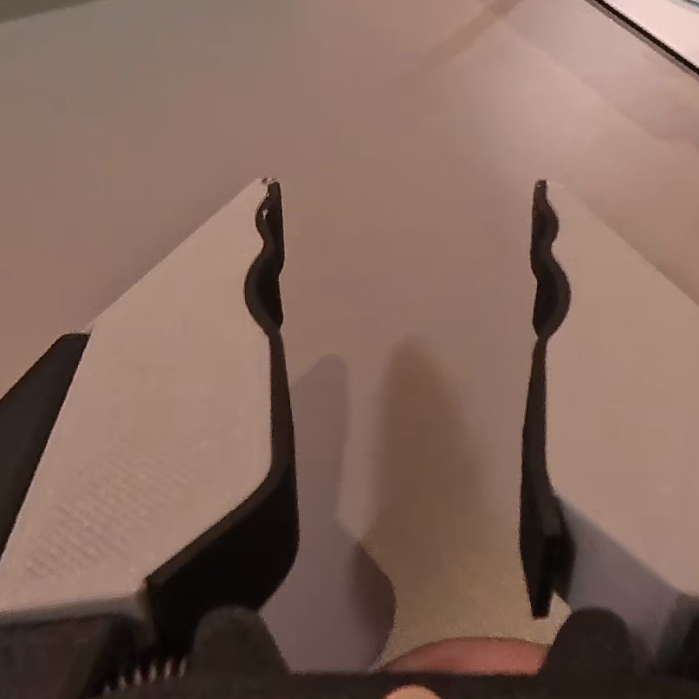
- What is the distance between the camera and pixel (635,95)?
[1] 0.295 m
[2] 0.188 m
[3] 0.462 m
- 1
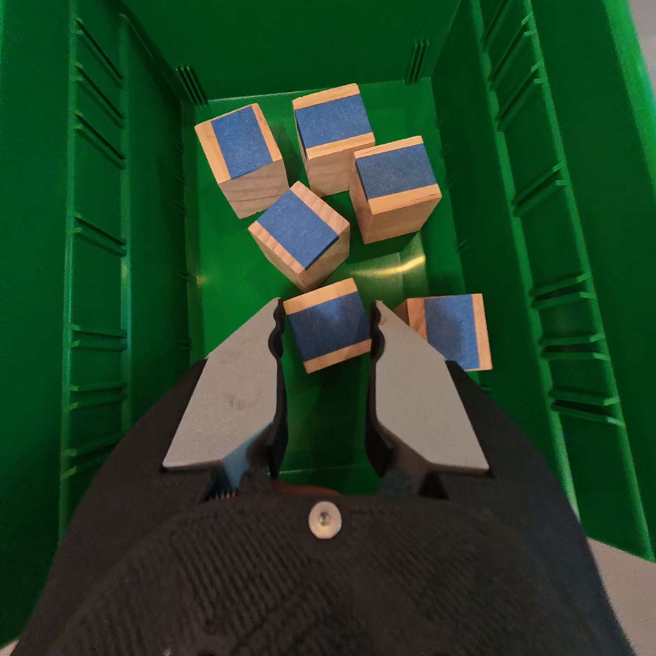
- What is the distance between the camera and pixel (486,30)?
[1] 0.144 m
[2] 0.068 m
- 1
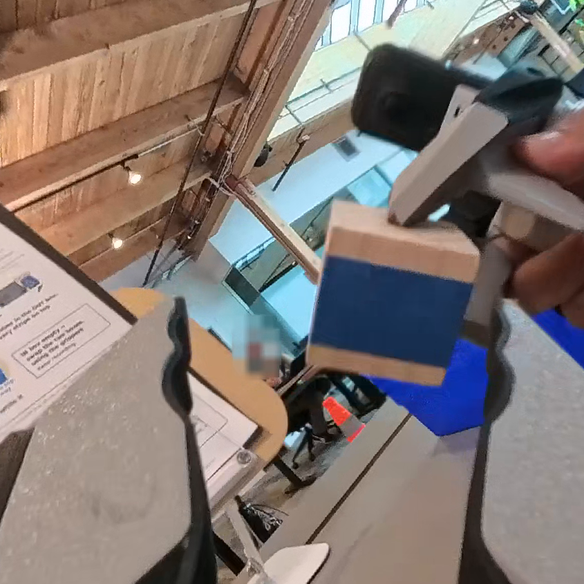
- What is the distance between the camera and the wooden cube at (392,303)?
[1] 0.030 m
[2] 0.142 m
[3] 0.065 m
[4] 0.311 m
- 2
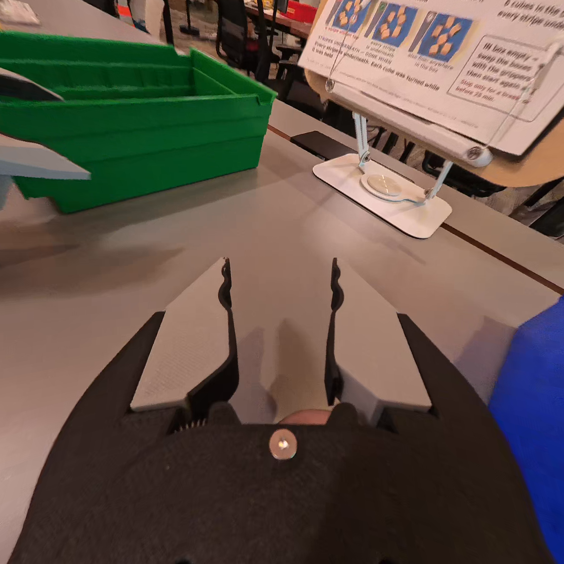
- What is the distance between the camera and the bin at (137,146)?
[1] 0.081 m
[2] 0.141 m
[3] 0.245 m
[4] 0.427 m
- 3
